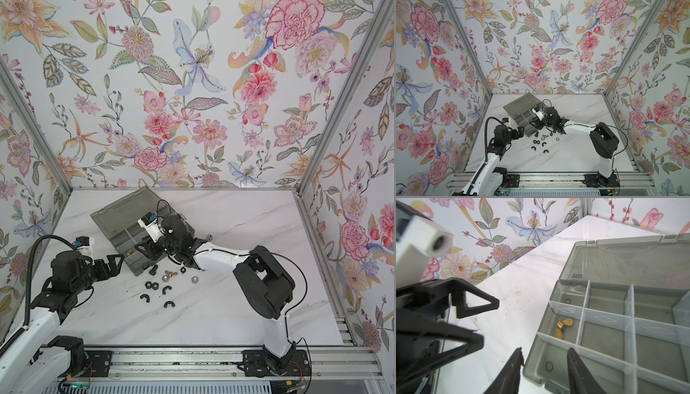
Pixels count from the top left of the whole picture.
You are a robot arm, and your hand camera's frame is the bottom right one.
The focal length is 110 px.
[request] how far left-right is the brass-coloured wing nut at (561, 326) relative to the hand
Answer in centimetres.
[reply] 4.2 centimetres to the right
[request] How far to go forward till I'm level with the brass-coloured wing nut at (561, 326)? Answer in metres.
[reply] Roughly 0.115 metres
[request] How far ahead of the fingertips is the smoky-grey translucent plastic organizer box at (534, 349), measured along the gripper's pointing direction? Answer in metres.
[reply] Roughly 0.073 metres
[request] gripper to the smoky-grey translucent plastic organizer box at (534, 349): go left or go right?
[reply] Left
